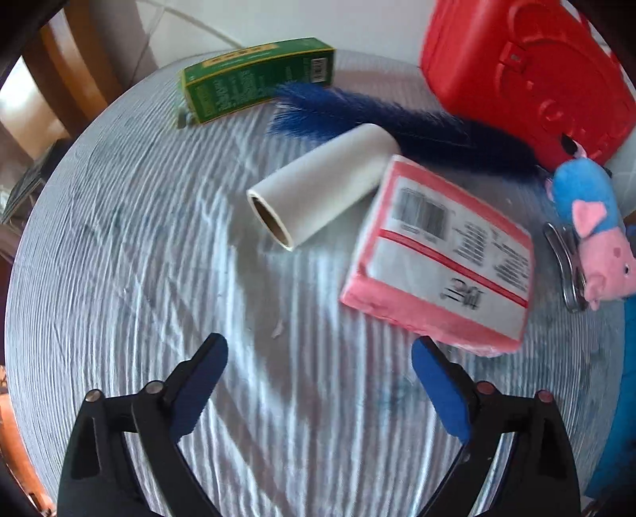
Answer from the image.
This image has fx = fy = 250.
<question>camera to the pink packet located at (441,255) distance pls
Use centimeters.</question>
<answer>10.7 centimetres</answer>
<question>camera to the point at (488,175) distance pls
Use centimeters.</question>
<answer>19.3 centimetres</answer>
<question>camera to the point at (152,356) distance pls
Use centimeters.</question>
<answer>13.0 centimetres</answer>
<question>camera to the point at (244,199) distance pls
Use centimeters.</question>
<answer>16.8 centimetres</answer>
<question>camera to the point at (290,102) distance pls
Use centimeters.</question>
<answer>16.5 centimetres</answer>
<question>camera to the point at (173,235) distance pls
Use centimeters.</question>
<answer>15.7 centimetres</answer>
